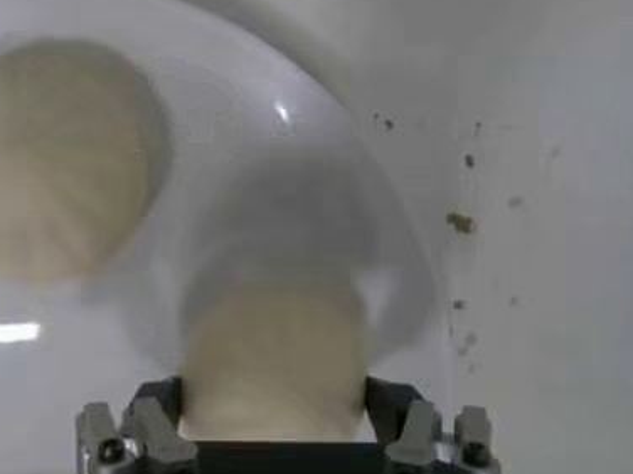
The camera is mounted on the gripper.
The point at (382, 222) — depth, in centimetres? 24.7 centimetres
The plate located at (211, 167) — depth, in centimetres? 23.2 centimetres
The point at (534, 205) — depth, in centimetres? 29.0 centimetres
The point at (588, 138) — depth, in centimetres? 30.0 centimetres
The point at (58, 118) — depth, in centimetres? 20.6 centimetres
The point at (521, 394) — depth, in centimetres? 29.0 centimetres
